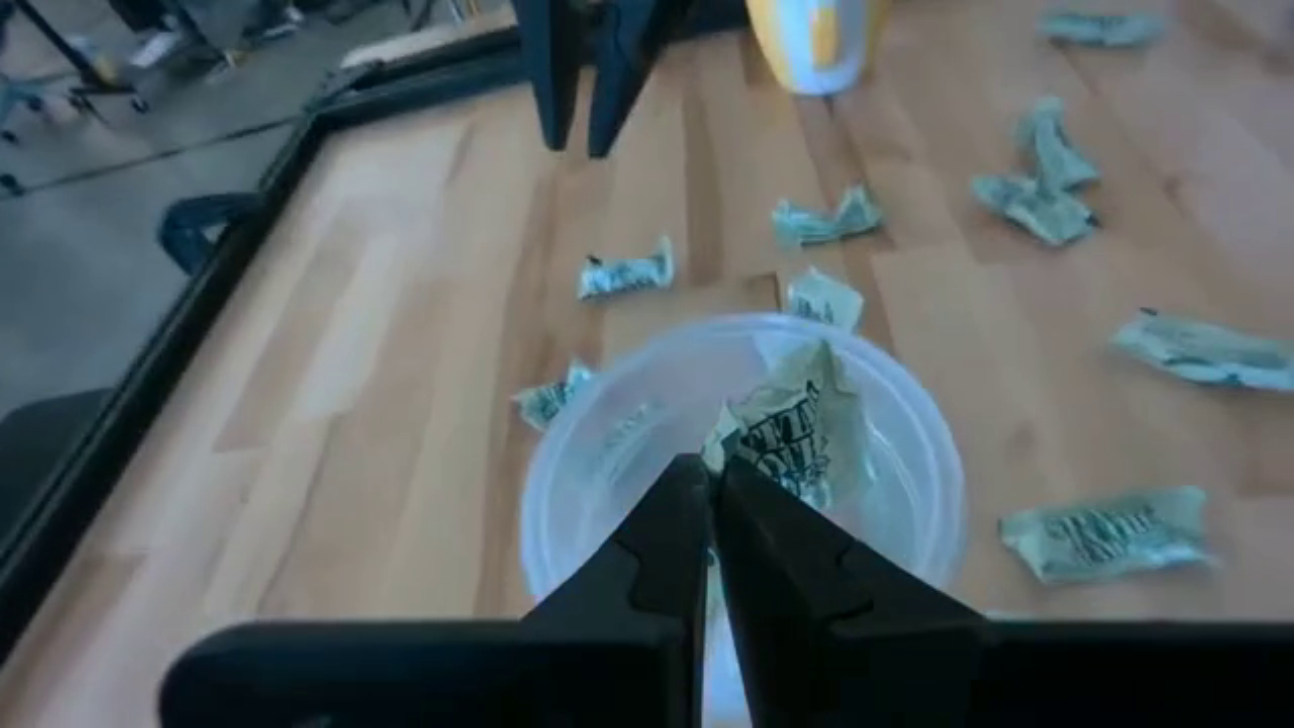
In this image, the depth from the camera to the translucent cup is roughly 19.7 centimeters.
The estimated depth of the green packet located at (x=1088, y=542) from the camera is 20.2 centimeters.
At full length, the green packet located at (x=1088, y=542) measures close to 5.4 centimeters.
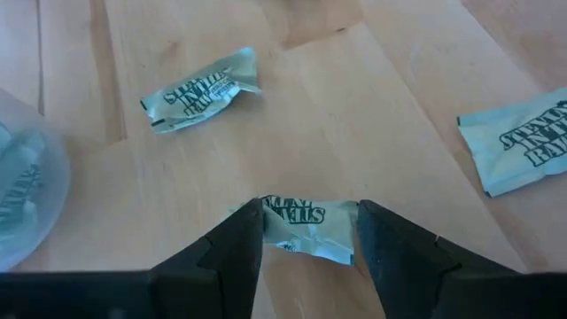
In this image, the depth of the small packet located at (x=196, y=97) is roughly 13.4 centimeters.
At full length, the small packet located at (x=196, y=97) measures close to 5.5 centimeters.
